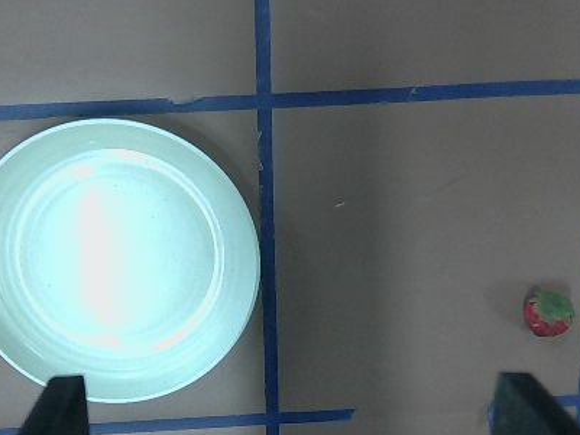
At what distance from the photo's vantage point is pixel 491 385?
1.711ft

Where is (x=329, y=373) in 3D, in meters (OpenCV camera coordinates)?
(0.029, 0.116, 0.505)

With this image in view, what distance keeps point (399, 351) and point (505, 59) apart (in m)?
0.218

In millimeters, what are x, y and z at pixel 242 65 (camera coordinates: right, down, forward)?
(-31, -99, 444)

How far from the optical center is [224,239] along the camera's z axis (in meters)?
0.458

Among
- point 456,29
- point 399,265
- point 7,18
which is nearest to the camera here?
point 7,18

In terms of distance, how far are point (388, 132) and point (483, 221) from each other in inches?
3.76

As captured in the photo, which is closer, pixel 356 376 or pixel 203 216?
pixel 203 216

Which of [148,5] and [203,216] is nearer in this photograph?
[148,5]

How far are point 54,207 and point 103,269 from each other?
0.177 ft

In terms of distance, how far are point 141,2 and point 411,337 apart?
30.1 cm

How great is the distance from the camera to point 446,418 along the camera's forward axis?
0.525 meters

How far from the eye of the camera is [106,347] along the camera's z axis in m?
0.471

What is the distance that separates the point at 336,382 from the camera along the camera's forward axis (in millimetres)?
507

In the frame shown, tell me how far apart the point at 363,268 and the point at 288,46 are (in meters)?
0.163

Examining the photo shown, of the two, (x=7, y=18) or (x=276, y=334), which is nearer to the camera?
(x=7, y=18)

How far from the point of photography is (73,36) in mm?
427

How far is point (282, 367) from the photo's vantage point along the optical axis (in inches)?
19.67

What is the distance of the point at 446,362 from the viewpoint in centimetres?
51.3

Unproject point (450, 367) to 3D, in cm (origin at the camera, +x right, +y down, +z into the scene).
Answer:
(11.9, 11.3, 51.4)

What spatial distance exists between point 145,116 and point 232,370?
195 mm

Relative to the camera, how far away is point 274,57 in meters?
0.445

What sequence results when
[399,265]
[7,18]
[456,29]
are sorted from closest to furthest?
[7,18] → [456,29] → [399,265]
